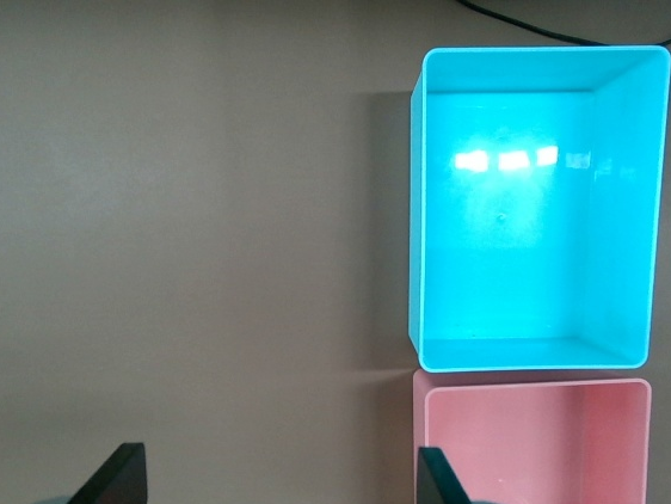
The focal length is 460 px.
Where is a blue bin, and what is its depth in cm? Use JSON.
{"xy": [536, 142], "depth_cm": 55.1}
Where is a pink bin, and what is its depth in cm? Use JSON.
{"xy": [553, 450], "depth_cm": 58.9}
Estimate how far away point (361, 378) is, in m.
0.581
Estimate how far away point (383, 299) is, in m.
0.571
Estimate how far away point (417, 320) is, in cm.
49.4
